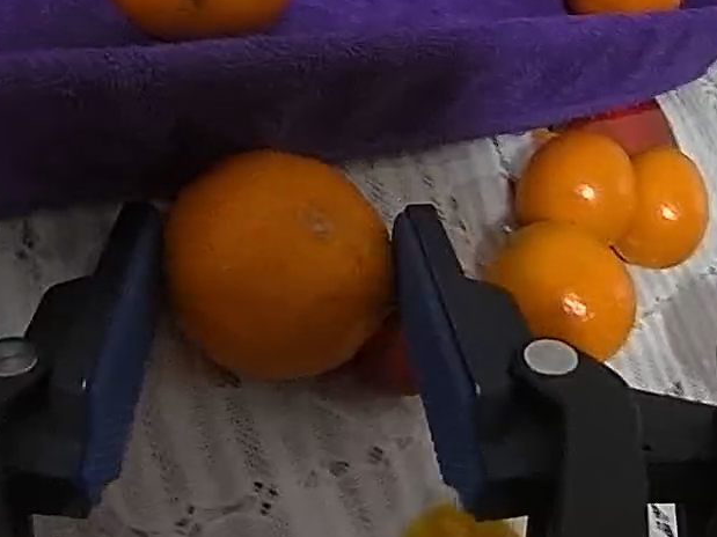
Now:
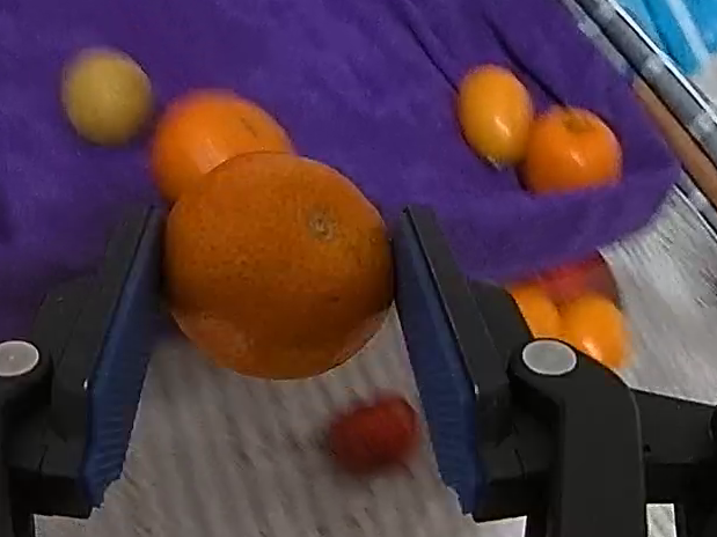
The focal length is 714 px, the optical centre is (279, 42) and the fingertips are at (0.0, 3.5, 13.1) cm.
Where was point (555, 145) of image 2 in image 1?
out of view
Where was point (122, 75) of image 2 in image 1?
out of view
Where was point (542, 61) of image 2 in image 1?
out of view
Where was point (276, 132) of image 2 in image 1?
out of view
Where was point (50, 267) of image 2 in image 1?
out of view
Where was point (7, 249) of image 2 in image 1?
out of view
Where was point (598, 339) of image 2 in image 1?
[674, 199]
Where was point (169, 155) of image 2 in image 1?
out of view
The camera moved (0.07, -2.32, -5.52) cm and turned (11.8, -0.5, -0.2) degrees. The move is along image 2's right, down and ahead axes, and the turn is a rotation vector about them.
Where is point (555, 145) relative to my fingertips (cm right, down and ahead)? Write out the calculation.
Match in image 1: out of view, so can't triangulate
Depth by eye ≈ 27.3 cm
Right of the camera ≈ 11.2 cm
Down from the camera ≈ 4.2 cm
Offset = (right, down, depth) − fingertips = (11.2, 4.2, 27.3) − (0.0, 3.5, 13.1) = (11.2, 0.7, 14.2) cm
Between the fingers? no
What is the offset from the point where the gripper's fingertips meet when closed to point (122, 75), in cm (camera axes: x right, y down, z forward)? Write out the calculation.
Match in image 1: out of view, so can't triangulate
Depth by eye ≈ 20.4 cm
Right of the camera = (x − centre x) × depth / focal length = (122 − 279) × 20.4 / 714 = -4.5 cm
Down from the camera = (y − centre y) × depth / focal length = (75 − 42) × 20.4 / 714 = 0.9 cm
Offset = (right, down, depth) − fingertips = (-4.5, 0.9, 20.4) − (0.0, 3.5, 13.1) = (-4.5, -2.6, 7.3) cm
Between the fingers? no
